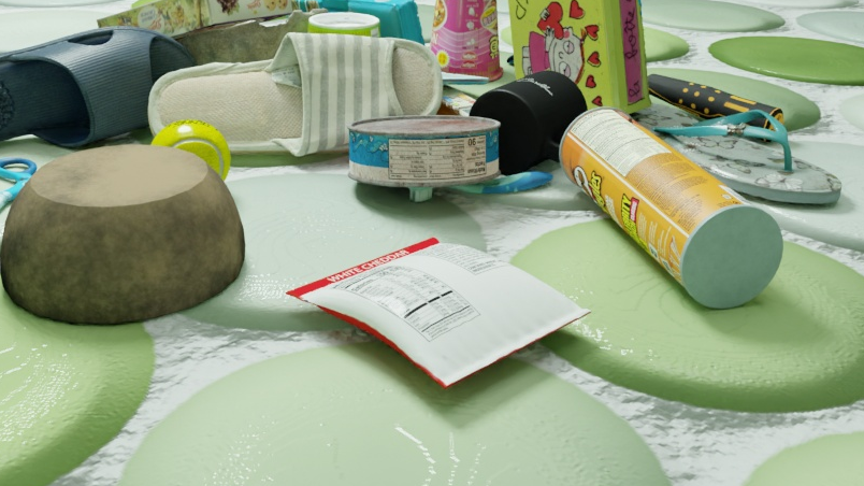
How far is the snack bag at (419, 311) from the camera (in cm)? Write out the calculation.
Opposite edges: (287, 292), (587, 313)
True size across the view ≈ 19.0 cm
Apparent size = √((587 − 287)² + (313 − 292)²) = 301 px
Focal length ≈ 990 px
Depth = focal length × true size / apparent size = 990 × 19.0 / 301 = 62.5 cm
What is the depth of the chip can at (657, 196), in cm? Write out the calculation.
Opposite edges: (582, 113), (763, 290)
True size across the view ≈ 19.2 cm
Apparent size = √((763 − 582)² + (290 − 113)²) = 253 px
Depth = focal length × true size / apparent size = 990 × 19.2 / 253 = 75.1 cm
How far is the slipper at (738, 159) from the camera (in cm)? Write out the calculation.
Opposite edges: (635, 114), (840, 195)
True size across the view ≈ 20.8 cm
Apparent size = √((840 − 635)² + (195 − 114)²) = 220 px
Depth = focal length × true size / apparent size = 990 × 20.8 / 220 = 93.6 cm
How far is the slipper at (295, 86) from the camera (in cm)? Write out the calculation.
Opposite edges: (150, 93), (442, 93)
True size across the view ≈ 26.8 cm
Apparent size = 442 − 150 = 292 px
Depth = focal length × true size / apparent size = 990 × 26.8 / 292 = 90.9 cm
